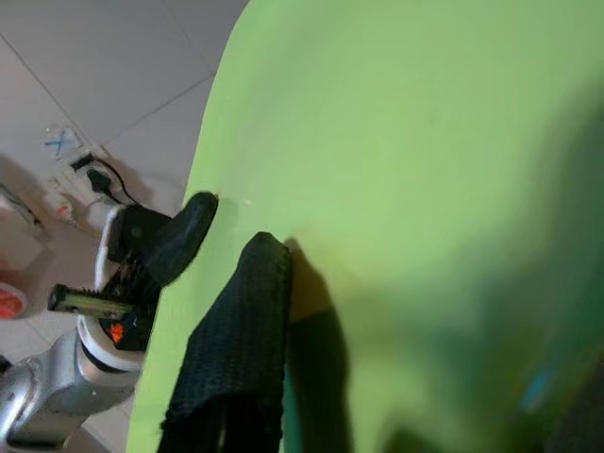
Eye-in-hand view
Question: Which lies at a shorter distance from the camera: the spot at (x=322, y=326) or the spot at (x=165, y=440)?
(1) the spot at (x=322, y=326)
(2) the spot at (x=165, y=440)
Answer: 2

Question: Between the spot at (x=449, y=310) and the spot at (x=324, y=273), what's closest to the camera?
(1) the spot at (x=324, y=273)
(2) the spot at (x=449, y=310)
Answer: 2

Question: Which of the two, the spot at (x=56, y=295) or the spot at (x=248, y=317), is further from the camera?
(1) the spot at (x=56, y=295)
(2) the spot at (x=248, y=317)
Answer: 1

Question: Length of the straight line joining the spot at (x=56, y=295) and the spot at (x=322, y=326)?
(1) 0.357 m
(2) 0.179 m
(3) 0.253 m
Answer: 2

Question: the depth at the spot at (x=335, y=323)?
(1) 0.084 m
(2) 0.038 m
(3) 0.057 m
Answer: 1

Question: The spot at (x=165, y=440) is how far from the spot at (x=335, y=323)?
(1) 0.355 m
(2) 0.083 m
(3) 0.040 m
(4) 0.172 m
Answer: 3

